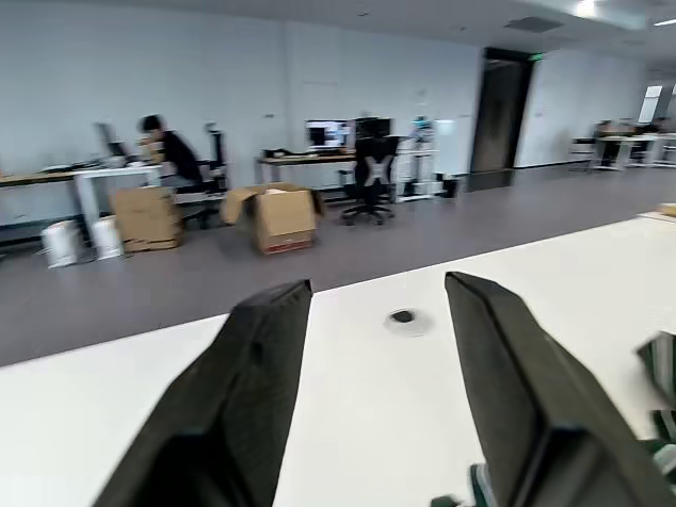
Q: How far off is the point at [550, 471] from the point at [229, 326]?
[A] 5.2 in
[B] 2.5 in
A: B
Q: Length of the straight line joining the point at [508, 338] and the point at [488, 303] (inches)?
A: 0.4 in
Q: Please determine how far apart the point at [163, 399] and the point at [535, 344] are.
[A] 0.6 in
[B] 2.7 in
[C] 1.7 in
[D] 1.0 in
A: B
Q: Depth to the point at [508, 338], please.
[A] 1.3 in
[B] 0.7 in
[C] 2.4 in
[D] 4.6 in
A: C
